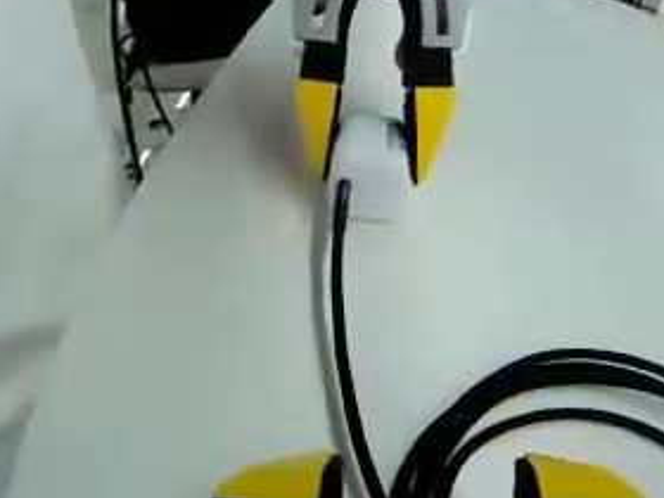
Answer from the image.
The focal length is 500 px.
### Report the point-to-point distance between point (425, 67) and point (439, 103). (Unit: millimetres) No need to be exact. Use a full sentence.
The actual distance between point (425, 67) and point (439, 103) is close to 20 mm.

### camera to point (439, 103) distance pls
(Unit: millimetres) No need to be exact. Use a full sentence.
Along the camera's viewing axis, point (439, 103) is 233 mm out.

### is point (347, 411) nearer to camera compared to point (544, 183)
yes

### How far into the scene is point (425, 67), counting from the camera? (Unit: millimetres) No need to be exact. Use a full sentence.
From where the picture was taken, point (425, 67) is about 232 mm away.

